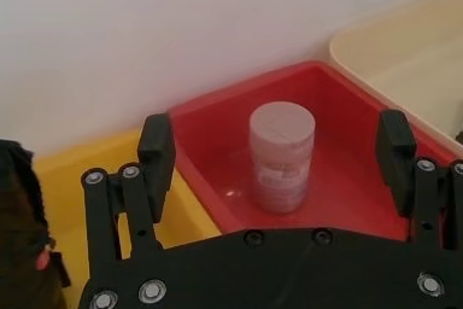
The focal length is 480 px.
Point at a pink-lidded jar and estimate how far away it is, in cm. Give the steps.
Position in the image: (282, 127)
Edges: (282, 101), (282, 213)
Size in pixels = 213 - 101 = 112 px
Real size: about 9.1 cm
Distance from the camera = focal length * real size / size in pixels = 480 * 9.1 / 112 = 39.0 cm
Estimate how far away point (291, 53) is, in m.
0.477
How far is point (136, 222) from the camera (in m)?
0.139
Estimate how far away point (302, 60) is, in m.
0.491
